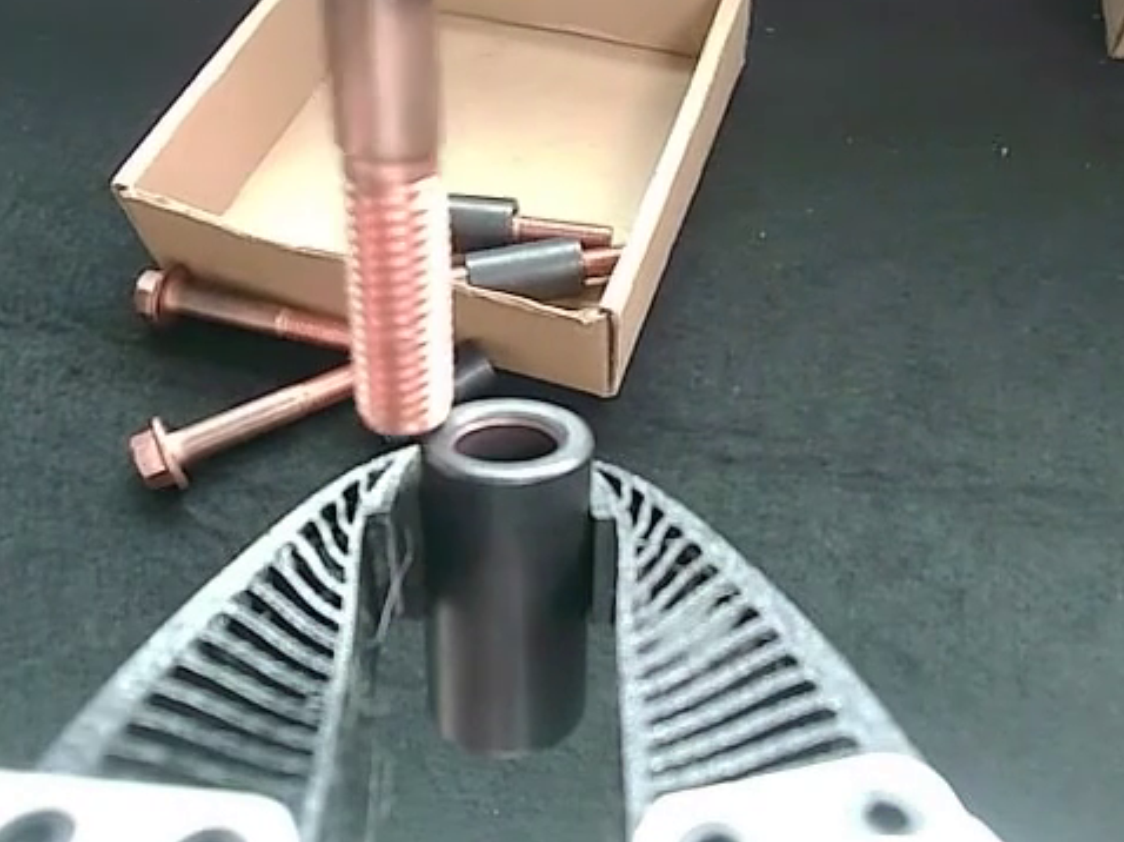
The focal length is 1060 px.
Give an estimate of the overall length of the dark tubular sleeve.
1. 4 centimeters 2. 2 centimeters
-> 1
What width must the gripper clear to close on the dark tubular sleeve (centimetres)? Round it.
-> 2 centimeters
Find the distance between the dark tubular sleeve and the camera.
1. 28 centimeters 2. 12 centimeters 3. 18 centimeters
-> 2
